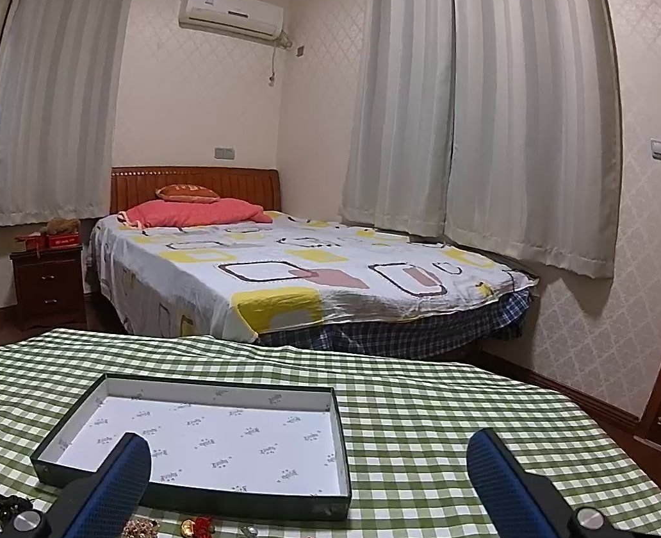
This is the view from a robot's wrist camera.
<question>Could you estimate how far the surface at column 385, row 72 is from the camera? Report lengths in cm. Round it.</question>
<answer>From the viewpoint of this photo, the surface at column 385, row 72 is 217 cm away.</answer>
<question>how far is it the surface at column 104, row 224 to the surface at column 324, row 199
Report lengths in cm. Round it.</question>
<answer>Straight-line distance, the surface at column 104, row 224 to the surface at column 324, row 199: 151 cm.</answer>
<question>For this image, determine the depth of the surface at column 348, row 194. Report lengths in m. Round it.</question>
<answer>In camera coordinates, the surface at column 348, row 194 has a depth of 2.47 m.</answer>
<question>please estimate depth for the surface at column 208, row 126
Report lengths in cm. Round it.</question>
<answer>In camera coordinates, the surface at column 208, row 126 has a depth of 279 cm.</answer>
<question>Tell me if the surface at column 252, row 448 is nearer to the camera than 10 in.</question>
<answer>nope</answer>
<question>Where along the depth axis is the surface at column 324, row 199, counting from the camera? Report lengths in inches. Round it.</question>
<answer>The distance between the lens and the surface at column 324, row 199 is 111 in.</answer>
